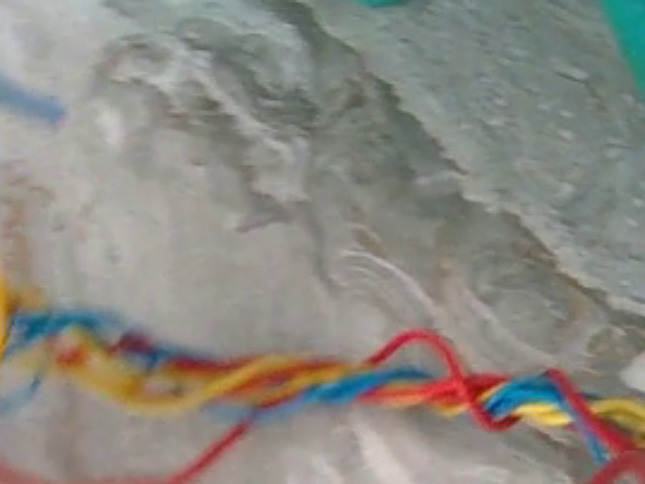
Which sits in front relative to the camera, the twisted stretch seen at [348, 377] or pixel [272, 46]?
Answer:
The twisted stretch seen at [348, 377].
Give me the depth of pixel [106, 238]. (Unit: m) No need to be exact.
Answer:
0.31 metres.
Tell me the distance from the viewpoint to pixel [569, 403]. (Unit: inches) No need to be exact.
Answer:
10 inches.
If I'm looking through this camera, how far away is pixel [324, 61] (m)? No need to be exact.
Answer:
0.32 metres.
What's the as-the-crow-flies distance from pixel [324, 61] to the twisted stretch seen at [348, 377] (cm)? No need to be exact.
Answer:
12 centimetres.
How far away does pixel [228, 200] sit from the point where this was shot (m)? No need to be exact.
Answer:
0.30 metres.
